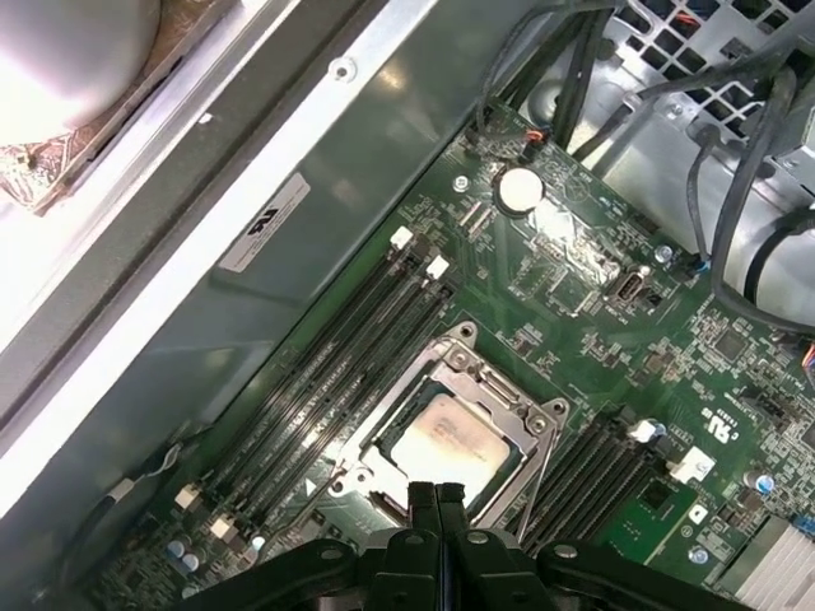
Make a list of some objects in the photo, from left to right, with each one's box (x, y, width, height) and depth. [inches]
- black cable: [56, 495, 61, 97]; 7.0 in
- green motherboard: [89, 107, 726, 501]; 9.2 in
- white round object: [181, 554, 20, 19]; 8.9 in
- black memory slot: [218, 260, 200, 235]; 9.2 in
- black memory slot: [236, 281, 186, 224]; 9.2 in
- white round object: [498, 168, 46, 47]; 9.2 in
- black cable: [502, 15, 79, 96]; 10.0 in
- black cable: [553, 10, 61, 139]; 9.7 in
- black cable: [573, 47, 218, 115]; 7.9 in
- black cable: [711, 67, 104, 269]; 6.6 in
- black cable: [744, 210, 71, 94]; 9.5 in

